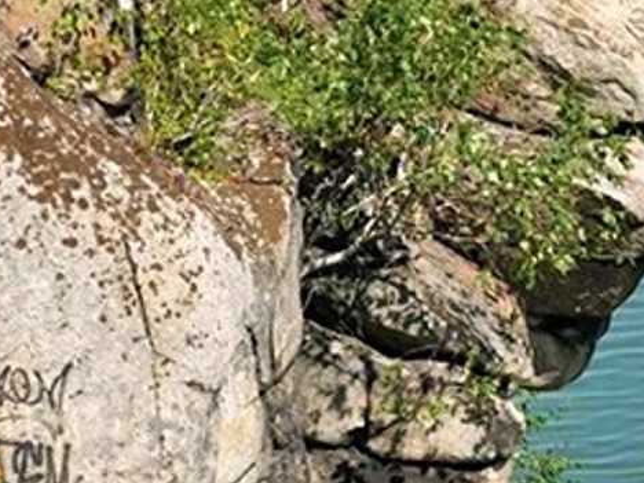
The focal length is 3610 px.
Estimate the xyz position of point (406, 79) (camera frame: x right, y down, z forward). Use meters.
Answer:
(0.41, -0.79, 17.49)

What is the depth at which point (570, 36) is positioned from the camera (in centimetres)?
1995

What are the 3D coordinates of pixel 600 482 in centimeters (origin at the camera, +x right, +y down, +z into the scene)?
(209, 180, 2702)

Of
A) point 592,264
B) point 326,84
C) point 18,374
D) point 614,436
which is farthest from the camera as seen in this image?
point 614,436

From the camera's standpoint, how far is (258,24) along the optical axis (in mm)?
17790

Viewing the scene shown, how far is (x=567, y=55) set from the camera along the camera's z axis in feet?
65.5

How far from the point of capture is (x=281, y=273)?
15995 mm

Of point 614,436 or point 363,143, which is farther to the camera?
point 614,436

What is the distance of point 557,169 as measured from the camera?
1863 cm

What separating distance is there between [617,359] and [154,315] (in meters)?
14.7

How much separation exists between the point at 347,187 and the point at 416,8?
100 cm

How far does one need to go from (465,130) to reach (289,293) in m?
2.10

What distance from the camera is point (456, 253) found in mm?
19326

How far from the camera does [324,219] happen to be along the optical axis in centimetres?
1809

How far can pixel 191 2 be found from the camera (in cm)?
1673

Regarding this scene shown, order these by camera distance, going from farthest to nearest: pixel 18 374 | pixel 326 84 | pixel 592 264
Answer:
pixel 592 264 → pixel 326 84 → pixel 18 374

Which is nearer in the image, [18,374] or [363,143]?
[18,374]

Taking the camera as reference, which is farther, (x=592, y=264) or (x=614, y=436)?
(x=614, y=436)

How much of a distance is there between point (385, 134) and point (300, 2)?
1276 millimetres

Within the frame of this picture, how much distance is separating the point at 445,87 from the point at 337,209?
89cm

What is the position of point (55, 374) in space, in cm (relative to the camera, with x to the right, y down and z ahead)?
(-104, 52, 1415)

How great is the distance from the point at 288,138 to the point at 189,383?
294 cm

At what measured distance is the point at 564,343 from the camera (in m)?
20.7
